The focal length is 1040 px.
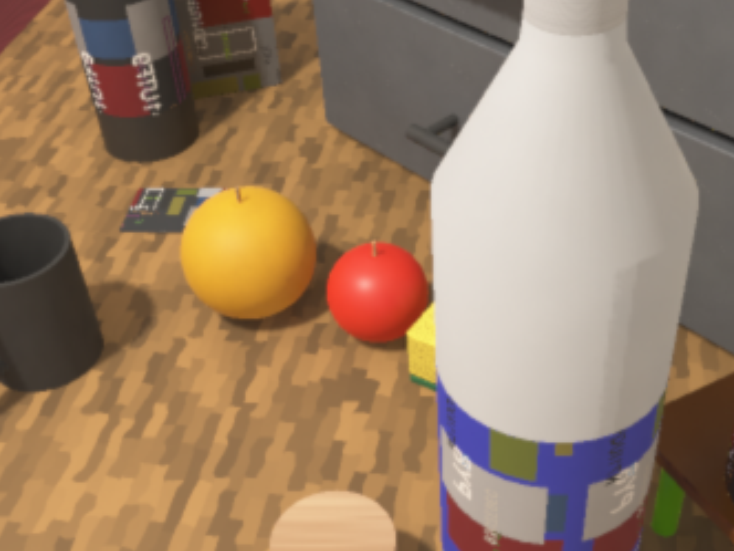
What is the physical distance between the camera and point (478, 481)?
1.293 ft

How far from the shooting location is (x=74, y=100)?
2.922 feet

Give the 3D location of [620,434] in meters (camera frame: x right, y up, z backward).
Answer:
(0.090, -0.057, -0.366)

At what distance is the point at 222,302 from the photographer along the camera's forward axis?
2.042ft

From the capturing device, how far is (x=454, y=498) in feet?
1.375

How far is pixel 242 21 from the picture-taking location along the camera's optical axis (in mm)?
845

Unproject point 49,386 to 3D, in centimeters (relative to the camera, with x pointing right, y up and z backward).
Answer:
(-18.9, -6.6, -61.9)

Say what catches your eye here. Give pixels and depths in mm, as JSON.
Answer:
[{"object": "mug", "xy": [21, 317], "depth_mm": 584}, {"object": "bottle", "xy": [556, 319], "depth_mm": 326}]

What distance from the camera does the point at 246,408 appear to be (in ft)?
1.966

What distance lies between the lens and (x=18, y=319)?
58.4 centimetres

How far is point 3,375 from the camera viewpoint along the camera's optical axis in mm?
607
